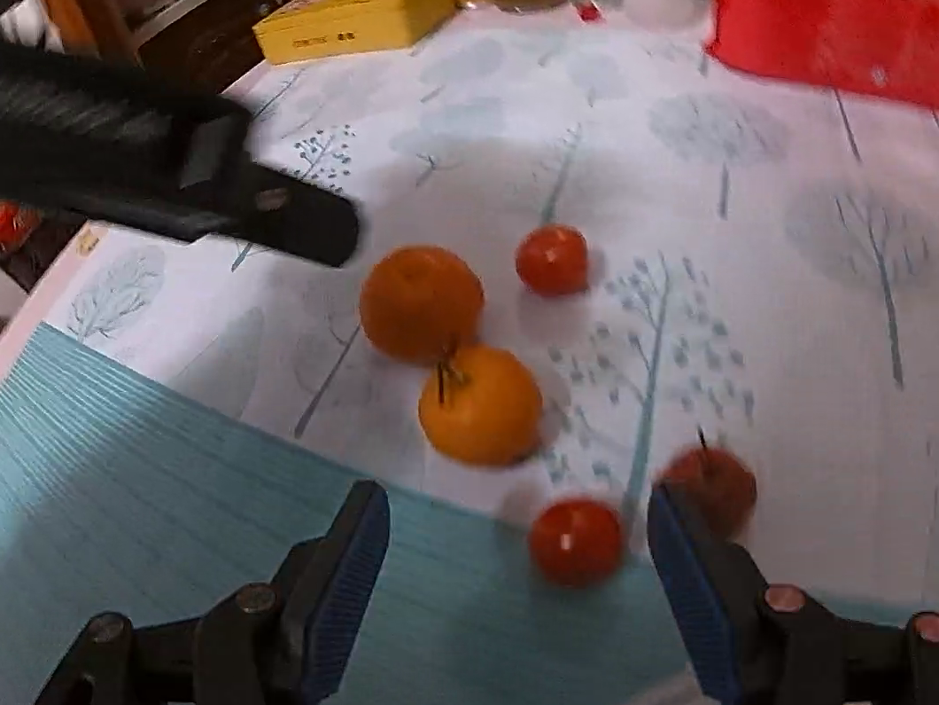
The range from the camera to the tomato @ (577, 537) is fourteen centimetres.
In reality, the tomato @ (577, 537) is three centimetres wide.
